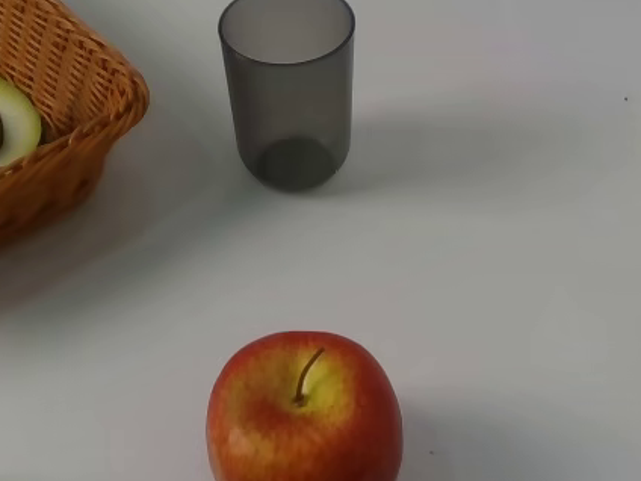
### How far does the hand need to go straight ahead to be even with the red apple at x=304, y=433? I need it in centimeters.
18.2 centimeters.

